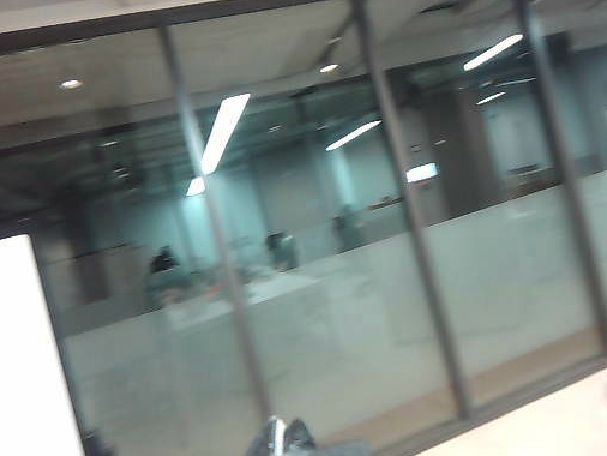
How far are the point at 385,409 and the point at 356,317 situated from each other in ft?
1.732

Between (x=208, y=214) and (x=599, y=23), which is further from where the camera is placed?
(x=599, y=23)

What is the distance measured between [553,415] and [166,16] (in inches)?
113.22

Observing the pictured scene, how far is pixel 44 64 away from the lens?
278.9 cm

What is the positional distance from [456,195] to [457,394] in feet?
3.753

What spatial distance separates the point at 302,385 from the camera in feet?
9.589

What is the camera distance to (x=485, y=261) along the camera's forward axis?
3186 millimetres

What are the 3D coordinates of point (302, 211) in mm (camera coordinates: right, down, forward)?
(-3, -91, 3058)

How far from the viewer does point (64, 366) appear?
1050mm

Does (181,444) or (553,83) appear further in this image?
(553,83)

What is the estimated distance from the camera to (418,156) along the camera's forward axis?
3.189 meters

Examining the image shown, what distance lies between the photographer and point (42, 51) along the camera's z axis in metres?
2.760

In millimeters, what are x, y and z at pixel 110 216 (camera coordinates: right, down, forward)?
(-1005, -62, 2922)

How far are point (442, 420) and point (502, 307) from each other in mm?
733

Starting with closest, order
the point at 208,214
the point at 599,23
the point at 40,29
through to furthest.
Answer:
the point at 40,29 → the point at 208,214 → the point at 599,23

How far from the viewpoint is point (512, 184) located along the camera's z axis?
3315mm

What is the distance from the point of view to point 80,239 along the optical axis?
288.5 centimetres

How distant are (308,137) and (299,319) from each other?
102.4 cm

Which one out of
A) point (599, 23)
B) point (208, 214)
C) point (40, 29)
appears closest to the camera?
point (40, 29)

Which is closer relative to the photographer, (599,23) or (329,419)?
(329,419)

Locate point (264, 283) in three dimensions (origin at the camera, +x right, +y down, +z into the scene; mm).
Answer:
(-206, 296, 2924)

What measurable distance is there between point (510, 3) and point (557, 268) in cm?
171.0

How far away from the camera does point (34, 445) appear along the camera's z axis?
3.328 ft
